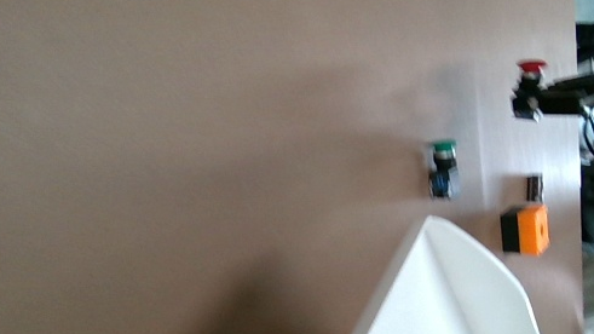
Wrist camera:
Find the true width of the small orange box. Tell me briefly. Around 8.8 cm, I'd say.
